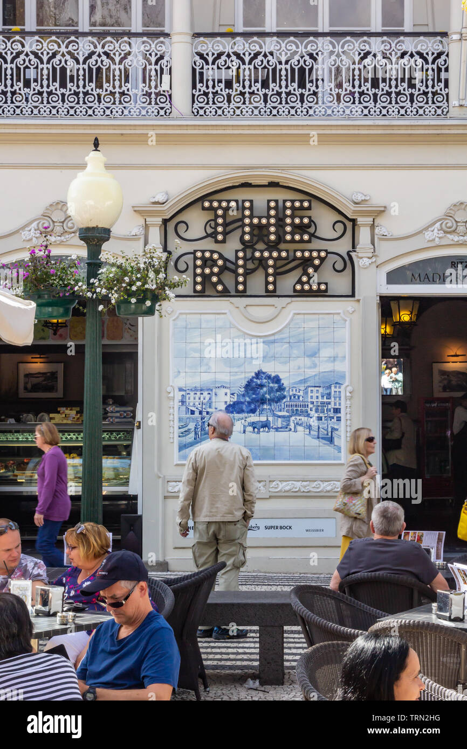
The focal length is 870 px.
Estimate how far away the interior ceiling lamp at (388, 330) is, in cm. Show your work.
Edge pixels: (384, 316), (384, 341)
Actual size ≈ 36.6 cm
Size in the image = 341 − 316 = 25 px
Depth = focal length × actual size ÷ size in the image = 870 × 36.6 ÷ 25 = 1273.7 cm
